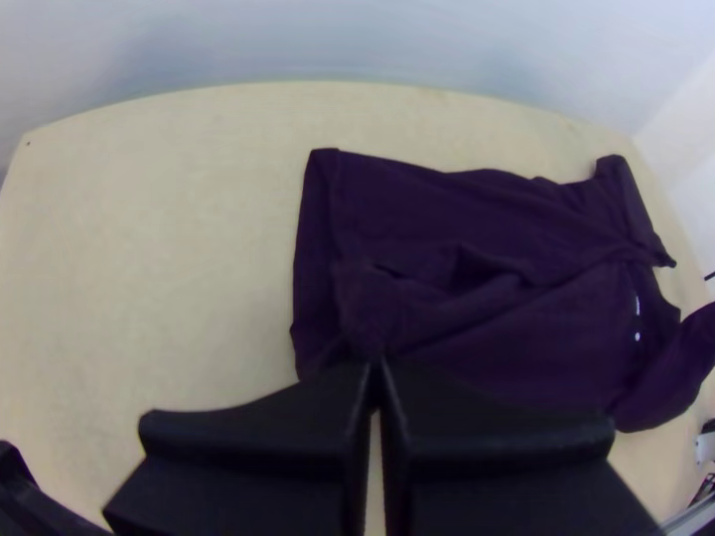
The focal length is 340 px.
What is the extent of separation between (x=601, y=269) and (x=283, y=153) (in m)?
0.391

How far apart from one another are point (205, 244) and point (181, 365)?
0.104m

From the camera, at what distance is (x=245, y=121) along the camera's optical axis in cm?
34.3

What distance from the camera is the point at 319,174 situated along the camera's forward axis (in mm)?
313

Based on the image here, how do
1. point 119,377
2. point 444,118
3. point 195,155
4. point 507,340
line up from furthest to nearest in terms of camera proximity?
point 444,118 → point 195,155 → point 507,340 → point 119,377

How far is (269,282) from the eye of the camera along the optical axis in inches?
10.75

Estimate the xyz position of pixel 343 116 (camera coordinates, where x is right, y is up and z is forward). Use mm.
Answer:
(-18, 178, 376)

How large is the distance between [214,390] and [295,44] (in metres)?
0.484

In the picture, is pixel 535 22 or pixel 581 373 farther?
pixel 535 22

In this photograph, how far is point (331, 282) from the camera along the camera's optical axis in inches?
10.78

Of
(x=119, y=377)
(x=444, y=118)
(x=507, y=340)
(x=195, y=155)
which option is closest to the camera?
(x=119, y=377)

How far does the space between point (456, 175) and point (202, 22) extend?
0.414m

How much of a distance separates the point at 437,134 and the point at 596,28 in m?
0.497

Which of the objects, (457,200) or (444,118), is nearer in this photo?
(457,200)

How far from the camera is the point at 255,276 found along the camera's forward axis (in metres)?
0.272

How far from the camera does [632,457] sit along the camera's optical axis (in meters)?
0.266

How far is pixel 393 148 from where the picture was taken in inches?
14.57

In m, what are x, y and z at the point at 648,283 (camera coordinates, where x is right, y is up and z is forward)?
(0.411, -0.020, 0.355)

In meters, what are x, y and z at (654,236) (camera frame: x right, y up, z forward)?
(0.468, 0.053, 0.388)

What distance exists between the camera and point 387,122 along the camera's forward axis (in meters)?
0.388

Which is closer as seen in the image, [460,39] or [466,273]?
[466,273]

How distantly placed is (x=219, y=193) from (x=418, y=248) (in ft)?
0.624

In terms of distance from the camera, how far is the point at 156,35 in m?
0.346
